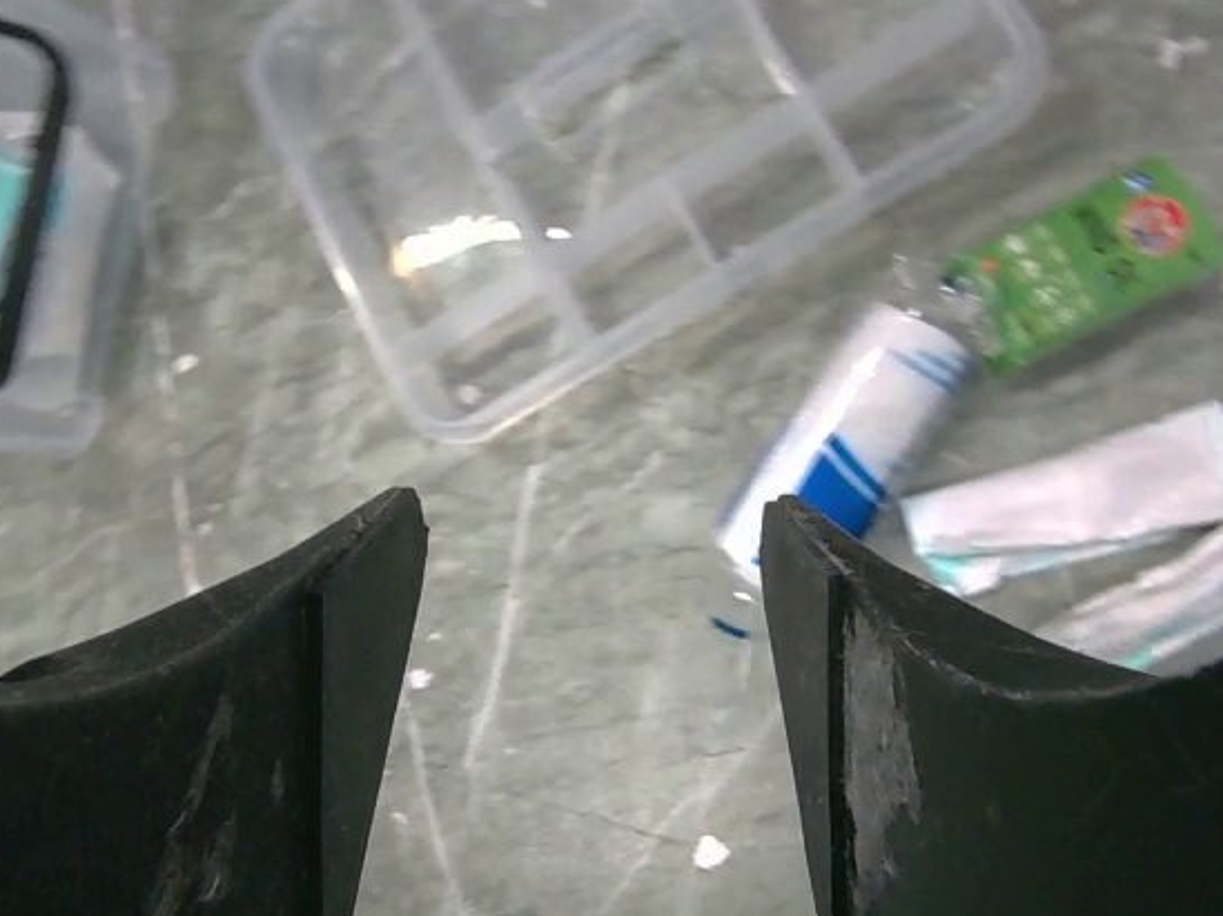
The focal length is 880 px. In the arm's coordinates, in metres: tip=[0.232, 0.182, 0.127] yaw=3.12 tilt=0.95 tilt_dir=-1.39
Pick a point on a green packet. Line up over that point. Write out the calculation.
Green packet: pixel (1130, 241)
Spot straight below the gripper: (725, 480)
Error right in the image ≈ 0.107 m
Error up in the image ≈ 0.062 m
Image right, in the arm's axes = (cos(yaw), sin(yaw)) = (cos(3.12), sin(3.12)) = (-1.000, 0.022)
Image up, in the arm's axes = (-sin(yaw), cos(yaw)) = (-0.022, -1.000)
Move = error right * image right + error up * image up = 0.107 * (-1.000, 0.022) + 0.062 * (-0.022, -1.000) = (-0.108, -0.060) m
Goal = tip + move = (0.232, 0.182) + (-0.108, -0.060) = (0.124, 0.122) m
Distance to move = sqrt((-0.108)^2 + (-0.060)^2) = 0.124 m
Lined up before moving (within 0.02 m)? 0.124 >= 0.02, so no
